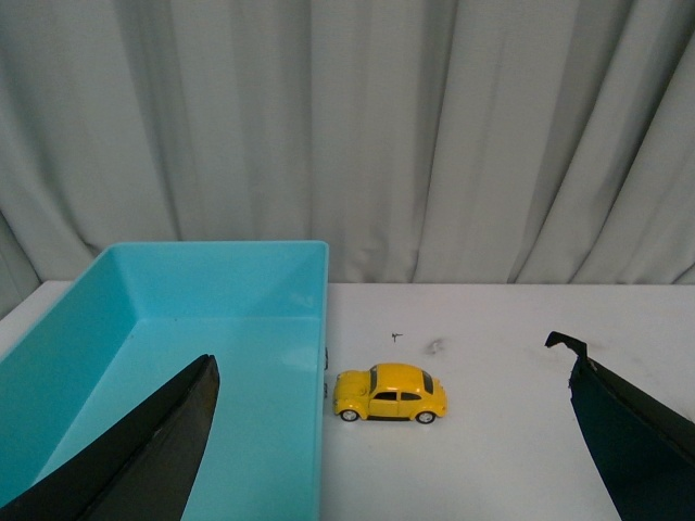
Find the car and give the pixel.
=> (x=391, y=394)
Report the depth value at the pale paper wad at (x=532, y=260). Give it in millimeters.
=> I can't find the pale paper wad in this picture.
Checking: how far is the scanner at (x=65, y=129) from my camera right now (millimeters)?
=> I don't see any scanner in this image.
